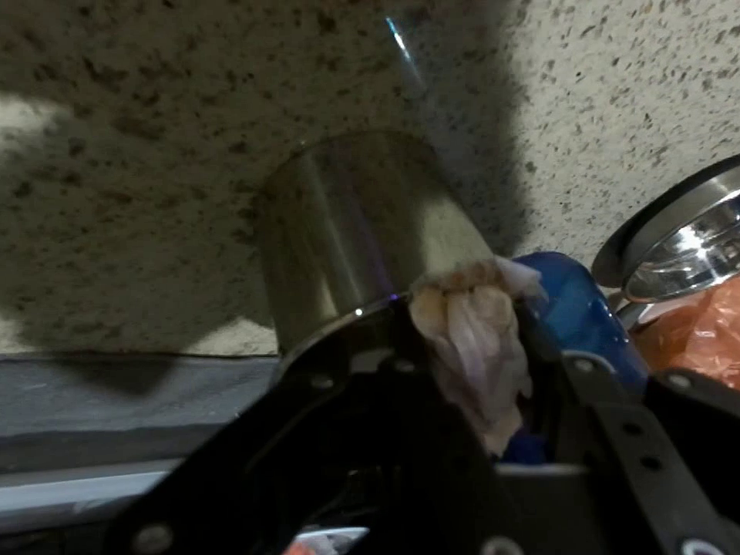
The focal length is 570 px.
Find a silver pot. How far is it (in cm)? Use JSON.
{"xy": [351, 230], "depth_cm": 18.3}
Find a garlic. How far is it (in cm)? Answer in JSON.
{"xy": [475, 339], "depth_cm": 14.7}
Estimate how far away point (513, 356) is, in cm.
14.9
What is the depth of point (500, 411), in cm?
14.5
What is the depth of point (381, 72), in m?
0.194
